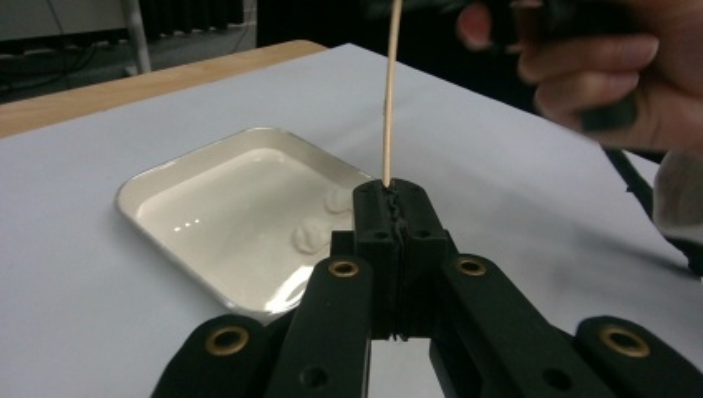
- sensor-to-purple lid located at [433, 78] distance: Not in the image
- depth of the tray located at [158, 178]: 0.255 m
